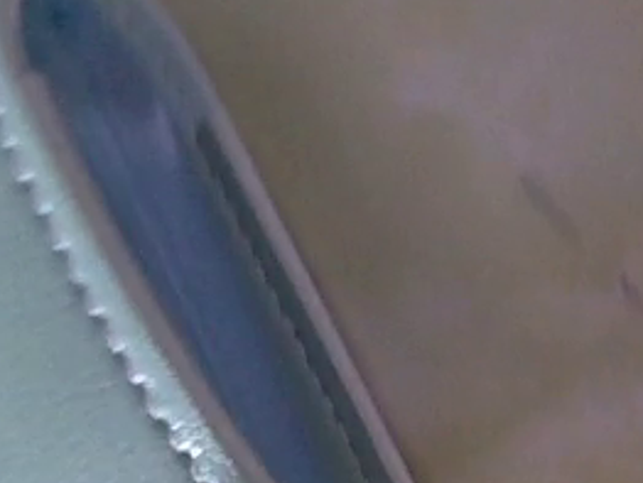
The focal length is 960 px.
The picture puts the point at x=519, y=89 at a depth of 0.09 m.
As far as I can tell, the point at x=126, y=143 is 0.09 m from the camera.
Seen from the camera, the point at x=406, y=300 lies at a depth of 0.09 m.
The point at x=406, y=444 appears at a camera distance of 0.10 m.
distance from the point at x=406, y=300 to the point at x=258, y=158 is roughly 0.02 m
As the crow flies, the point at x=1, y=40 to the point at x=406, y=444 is 0.05 m.
